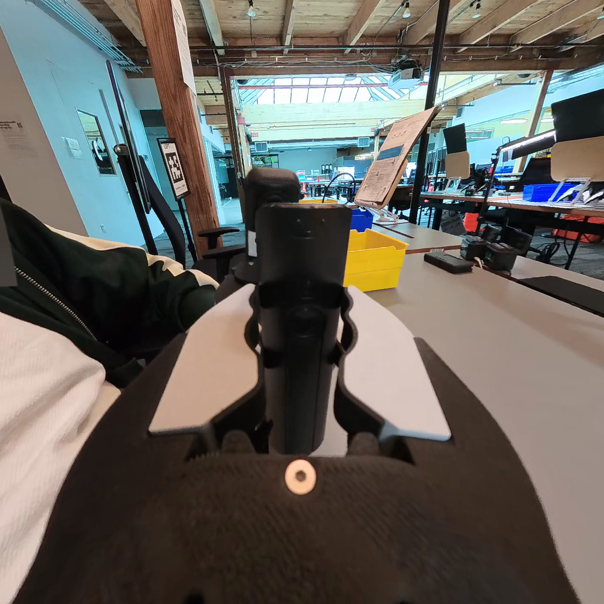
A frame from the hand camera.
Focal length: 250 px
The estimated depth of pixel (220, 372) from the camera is 3.1 in.
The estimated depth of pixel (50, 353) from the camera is 9.0 in.
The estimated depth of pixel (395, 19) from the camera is 172.5 in.
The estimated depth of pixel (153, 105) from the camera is 191.9 in.
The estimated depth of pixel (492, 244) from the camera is 26.9 in.
